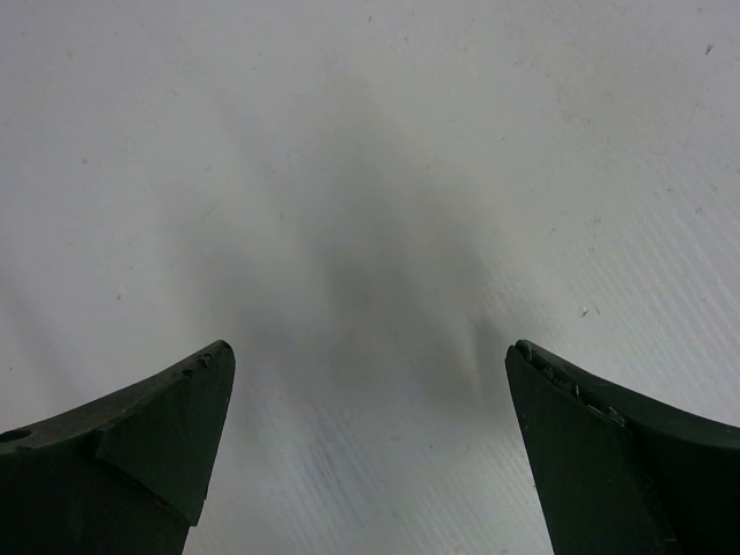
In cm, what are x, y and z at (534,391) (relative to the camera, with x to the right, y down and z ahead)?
(4.6, 2.9, 12.4)

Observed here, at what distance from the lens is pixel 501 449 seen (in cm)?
20.0

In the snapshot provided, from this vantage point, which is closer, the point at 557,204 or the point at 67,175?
the point at 557,204

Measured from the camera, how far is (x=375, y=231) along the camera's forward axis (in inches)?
8.45

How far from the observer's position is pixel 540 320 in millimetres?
200

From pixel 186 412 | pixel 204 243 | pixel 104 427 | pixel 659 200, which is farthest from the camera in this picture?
pixel 204 243

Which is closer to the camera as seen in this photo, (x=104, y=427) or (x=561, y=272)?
(x=104, y=427)

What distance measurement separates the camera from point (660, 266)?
193 millimetres

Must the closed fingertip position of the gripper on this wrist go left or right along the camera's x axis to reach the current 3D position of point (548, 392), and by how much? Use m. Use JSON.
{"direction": "right", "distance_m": 0.047}

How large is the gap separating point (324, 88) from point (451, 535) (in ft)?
0.719

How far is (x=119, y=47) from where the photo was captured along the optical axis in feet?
0.797

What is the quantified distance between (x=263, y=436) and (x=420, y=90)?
7.18 inches

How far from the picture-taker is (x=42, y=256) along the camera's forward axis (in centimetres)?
24.2

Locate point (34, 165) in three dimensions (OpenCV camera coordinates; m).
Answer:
(-0.184, -0.066, 0.247)

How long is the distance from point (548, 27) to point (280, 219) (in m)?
0.156

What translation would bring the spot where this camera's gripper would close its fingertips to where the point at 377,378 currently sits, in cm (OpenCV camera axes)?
(0.6, 2.0, 6.2)

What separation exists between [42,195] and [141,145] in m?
0.064

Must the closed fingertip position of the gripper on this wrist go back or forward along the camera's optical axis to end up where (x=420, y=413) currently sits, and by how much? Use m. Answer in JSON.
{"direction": "forward", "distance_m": 0.058}

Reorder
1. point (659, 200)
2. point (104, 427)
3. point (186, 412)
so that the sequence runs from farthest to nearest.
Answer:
point (659, 200), point (186, 412), point (104, 427)

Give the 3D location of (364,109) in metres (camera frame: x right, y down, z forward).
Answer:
(-0.002, -0.086, 0.219)

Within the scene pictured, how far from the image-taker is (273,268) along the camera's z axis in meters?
0.221

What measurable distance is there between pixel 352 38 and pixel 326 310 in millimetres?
135

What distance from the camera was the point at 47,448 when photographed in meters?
0.067

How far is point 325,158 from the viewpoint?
22.1 centimetres

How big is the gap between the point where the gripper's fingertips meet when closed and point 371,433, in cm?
7.6

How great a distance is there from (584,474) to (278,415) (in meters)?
0.153

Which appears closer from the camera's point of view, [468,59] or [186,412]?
[186,412]
